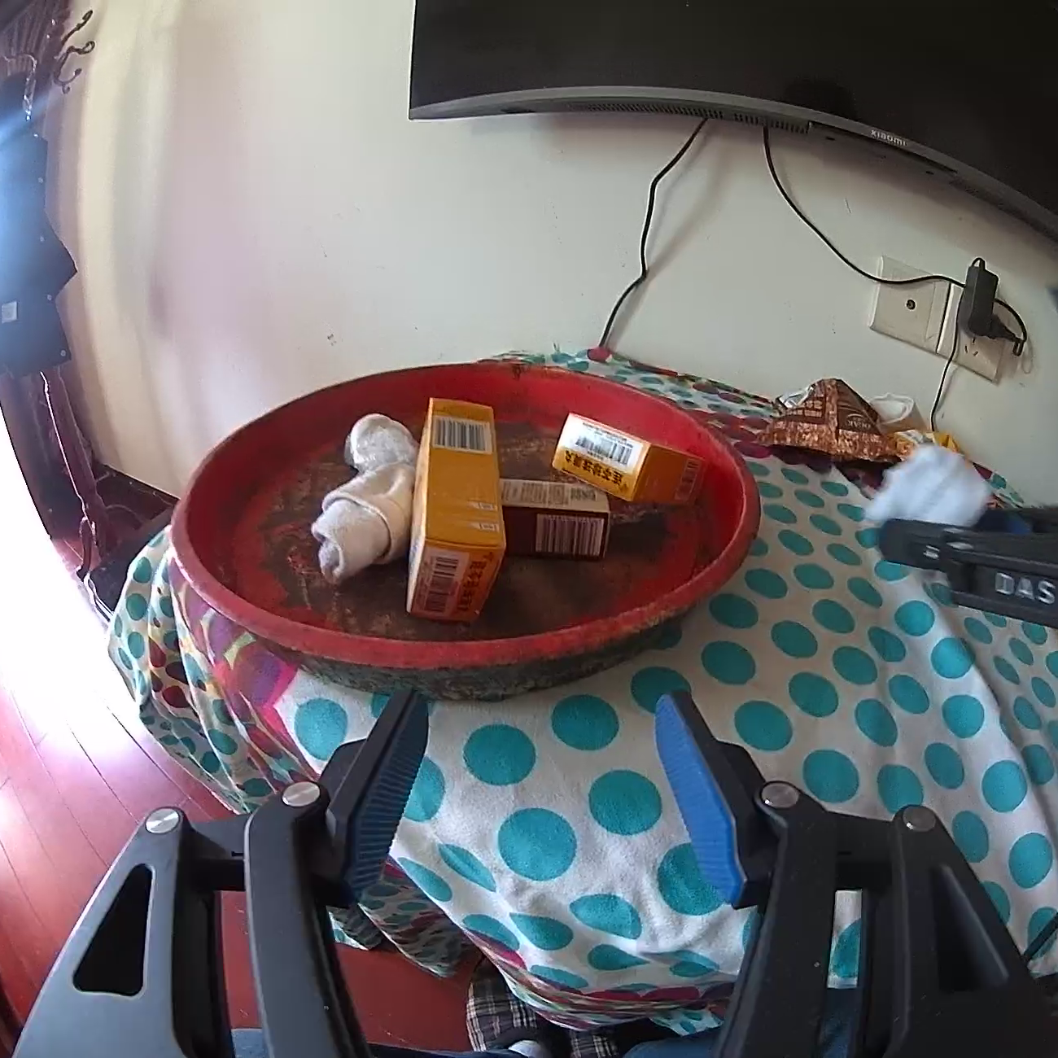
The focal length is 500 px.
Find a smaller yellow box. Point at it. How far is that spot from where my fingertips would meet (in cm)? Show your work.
Where the fingertips would meet: pixel (539, 690), depth: about 13.1 cm
Smaller yellow box: pixel (631, 468), depth: about 23.0 cm
Forward = object depth - fingertip depth = 23.0 - 13.1 = 9.9 cm
Right of the fingertips: about 4.3 cm
Down from the fingertips: about -7.7 cm
Total distance = sqrt(forward^2 + right^2 + down^2) = sqrt(9.9^2 + 4.3^2 + (-7.7)^2) = 13.3 cm
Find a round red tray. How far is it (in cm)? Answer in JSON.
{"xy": [261, 553], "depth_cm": 23.9}
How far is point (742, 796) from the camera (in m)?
0.075
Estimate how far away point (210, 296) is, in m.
0.744
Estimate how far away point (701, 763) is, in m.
0.086
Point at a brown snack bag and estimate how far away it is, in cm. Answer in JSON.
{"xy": [826, 417], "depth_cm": 34.9}
